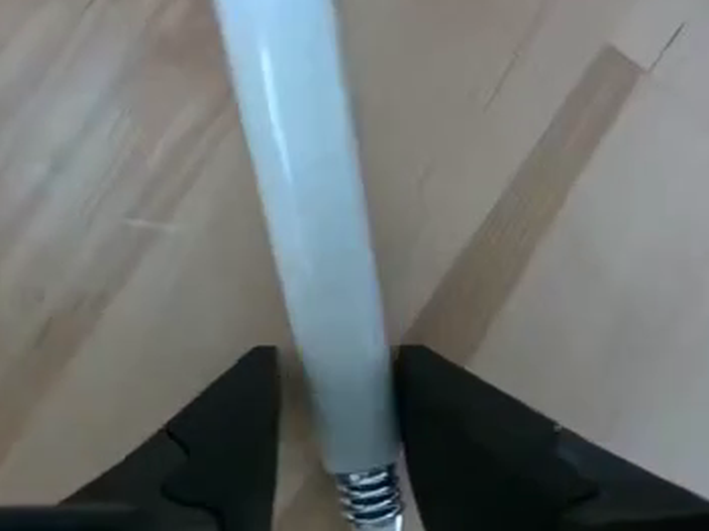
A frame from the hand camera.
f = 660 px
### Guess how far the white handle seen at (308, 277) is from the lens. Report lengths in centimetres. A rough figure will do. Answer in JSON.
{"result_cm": 10}

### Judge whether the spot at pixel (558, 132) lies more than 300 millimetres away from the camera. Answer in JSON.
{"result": false}

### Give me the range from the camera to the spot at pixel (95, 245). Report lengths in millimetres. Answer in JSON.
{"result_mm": 98}

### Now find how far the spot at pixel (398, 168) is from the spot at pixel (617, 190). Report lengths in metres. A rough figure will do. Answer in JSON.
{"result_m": 0.04}

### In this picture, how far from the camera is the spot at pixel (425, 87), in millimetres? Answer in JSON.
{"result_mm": 106}

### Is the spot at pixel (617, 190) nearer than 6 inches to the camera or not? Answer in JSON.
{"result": true}

